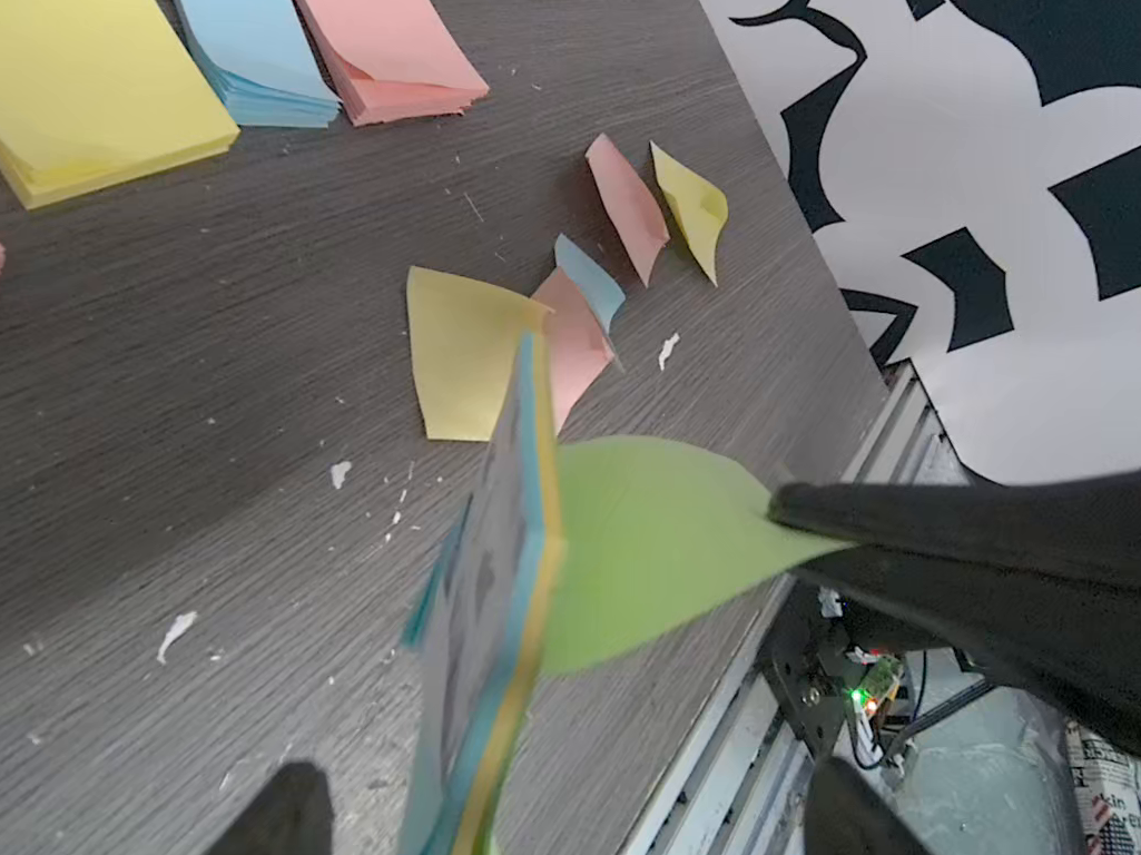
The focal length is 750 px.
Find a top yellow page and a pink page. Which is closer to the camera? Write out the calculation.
Top yellow page: at (45, 35), depth ≈ 24.4 cm
Pink page: at (631, 206), depth ≈ 46.6 cm
Compare the depths: 24.4 < 46.6
Closer to the camera: top yellow page
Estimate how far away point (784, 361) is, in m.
0.557
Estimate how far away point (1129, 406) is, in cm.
64.1
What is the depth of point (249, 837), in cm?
7.8
